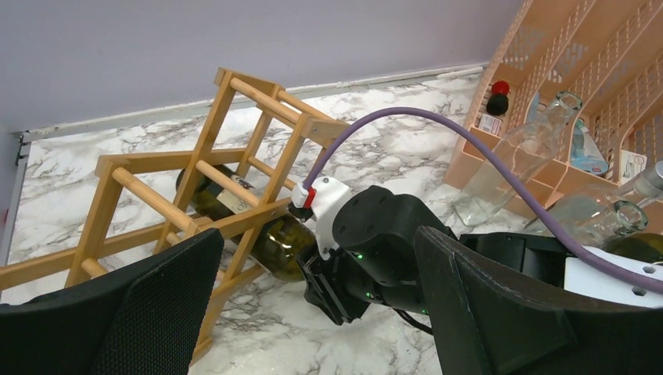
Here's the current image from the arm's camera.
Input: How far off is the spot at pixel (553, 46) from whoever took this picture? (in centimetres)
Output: 61.6
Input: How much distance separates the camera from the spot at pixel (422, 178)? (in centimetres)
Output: 61.0
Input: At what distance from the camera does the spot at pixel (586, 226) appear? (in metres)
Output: 0.408
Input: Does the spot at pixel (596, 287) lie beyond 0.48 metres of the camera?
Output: Nope
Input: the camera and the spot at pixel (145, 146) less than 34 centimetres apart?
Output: Nope
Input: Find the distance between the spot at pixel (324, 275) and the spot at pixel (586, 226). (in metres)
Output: 0.329
